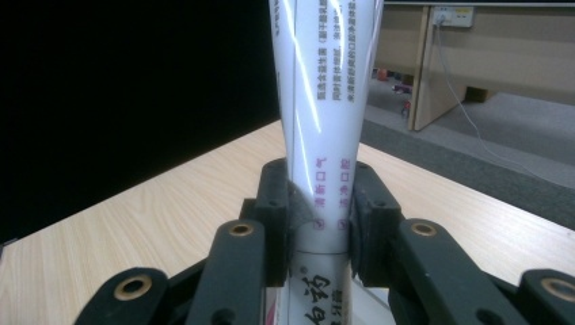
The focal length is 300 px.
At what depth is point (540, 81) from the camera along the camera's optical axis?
1.232 metres

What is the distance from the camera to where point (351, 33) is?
3.01 inches

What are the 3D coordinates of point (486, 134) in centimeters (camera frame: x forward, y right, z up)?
(167.8, 114.2, 15.8)

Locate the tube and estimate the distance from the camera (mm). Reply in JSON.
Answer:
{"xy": [324, 136], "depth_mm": 81}

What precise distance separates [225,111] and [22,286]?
0.405 metres

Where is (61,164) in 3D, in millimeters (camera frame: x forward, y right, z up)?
(471, -362, -4)

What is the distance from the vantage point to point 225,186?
470 mm

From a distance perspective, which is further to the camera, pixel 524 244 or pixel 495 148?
pixel 495 148

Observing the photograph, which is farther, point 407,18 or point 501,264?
point 407,18

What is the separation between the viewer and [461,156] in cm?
154.9

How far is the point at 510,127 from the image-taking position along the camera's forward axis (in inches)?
67.35

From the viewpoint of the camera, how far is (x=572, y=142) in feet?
5.034

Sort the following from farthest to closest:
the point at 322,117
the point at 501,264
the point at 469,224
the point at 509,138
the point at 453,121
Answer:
the point at 453,121 > the point at 509,138 > the point at 469,224 > the point at 501,264 > the point at 322,117

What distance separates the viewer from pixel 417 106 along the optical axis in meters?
1.712

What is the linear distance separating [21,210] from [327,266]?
22.59 inches

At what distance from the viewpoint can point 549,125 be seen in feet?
5.562

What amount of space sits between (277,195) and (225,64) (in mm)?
542

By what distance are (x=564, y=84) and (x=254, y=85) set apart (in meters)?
1.314
